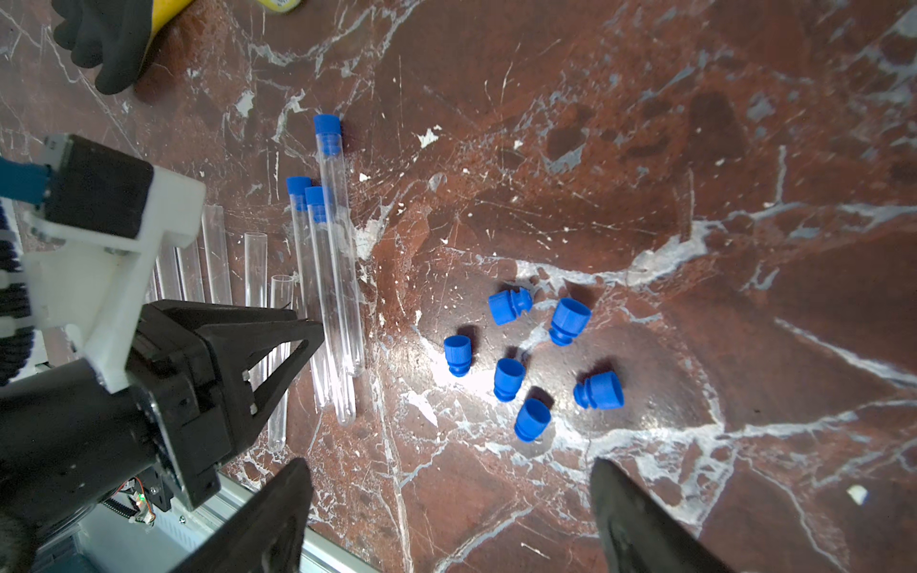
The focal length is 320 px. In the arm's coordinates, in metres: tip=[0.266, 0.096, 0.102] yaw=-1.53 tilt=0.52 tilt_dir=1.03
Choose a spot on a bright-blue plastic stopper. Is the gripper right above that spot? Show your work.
Bright-blue plastic stopper: pixel (511, 371)
Spot straight below the gripper: (523, 354)
Offset right in the image ≈ -0.003 m
Offset up in the image ≈ -0.006 m
Image right, in the arm's axes = (cos(yaw), sin(yaw)) = (cos(-1.53), sin(-1.53)) = (0.041, -0.999)
Image up, in the arm's axes = (-sin(yaw), cos(yaw)) = (0.999, 0.041)
Move = offset right · image right + offset up · image up = -0.003 · (0.041, -0.999) + (-0.006) · (0.999, 0.041) = (-0.006, 0.003) m
New position = tip + move = (0.266, 0.096) + (-0.006, 0.003) = (0.260, 0.099) m
Length of the move = √((-0.006)² + 0.003²) = 0.007 m
Lined up (within 0.02 m)? 0.007 < 0.02, so yes
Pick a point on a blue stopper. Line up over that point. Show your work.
Blue stopper: pixel (571, 313)
Spot straight below the gripper: (523, 354)
Offset right in the image ≈ 0.025 m
Offset up in the image ≈ 0.028 m
Image right, in the arm's axes = (cos(yaw), sin(yaw)) = (cos(-1.53), sin(-1.53)) = (0.041, -0.999)
Image up, in the arm's axes = (-sin(yaw), cos(yaw)) = (0.999, 0.041)
Move = offset right · image right + offset up · image up = 0.025 · (0.041, -0.999) + 0.028 · (0.999, 0.041) = (0.029, -0.024) m
New position = tip + move = (0.266, 0.096) + (0.029, -0.024) = (0.295, 0.072) m
Length of the move = √(0.029² + (-0.024)²) = 0.038 m
Already lined up (within 0.02 m)? 0.038 ≥ 0.02, so no
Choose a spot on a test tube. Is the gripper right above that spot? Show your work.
Test tube: pixel (326, 122)
Spot straight below the gripper: (523, 354)
Offset right in the image ≈ -0.122 m
Offset up in the image ≈ 0.123 m
Image right, in the arm's axes = (cos(yaw), sin(yaw)) = (cos(-1.53), sin(-1.53)) = (0.041, -0.999)
Image up, in the arm's axes = (-sin(yaw), cos(yaw)) = (0.999, 0.041)
Move = offset right · image right + offset up · image up = -0.122 · (0.041, -0.999) + 0.123 · (0.999, 0.041) = (0.118, 0.127) m
New position = tip + move = (0.266, 0.096) + (0.118, 0.127) = (0.384, 0.223) m
Length of the move = √(0.118² + 0.127²) = 0.173 m
Lined up (within 0.02 m)? 0.173 ≥ 0.02, so no
